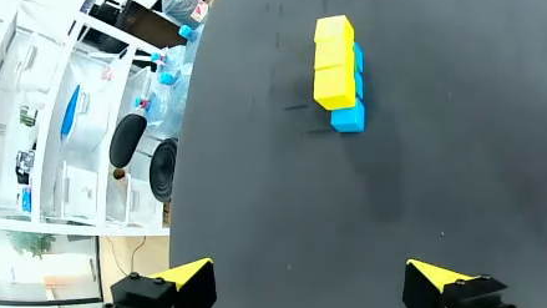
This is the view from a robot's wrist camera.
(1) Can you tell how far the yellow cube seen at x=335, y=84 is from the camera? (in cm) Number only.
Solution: 22.3
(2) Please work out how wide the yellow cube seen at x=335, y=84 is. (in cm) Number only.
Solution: 3.6
